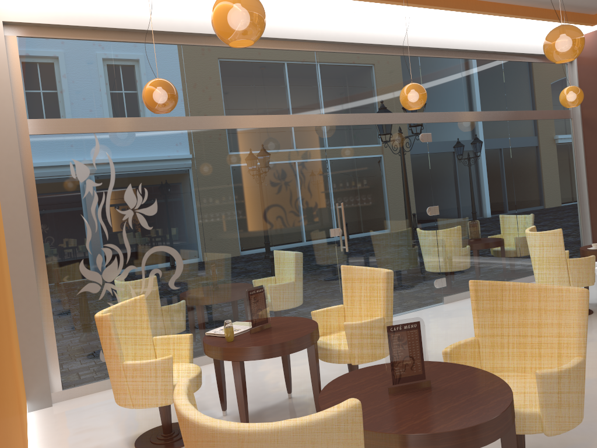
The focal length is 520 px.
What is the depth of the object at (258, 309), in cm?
390.4
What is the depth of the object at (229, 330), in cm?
368.8
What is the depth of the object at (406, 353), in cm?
240.4
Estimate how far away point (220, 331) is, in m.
3.976
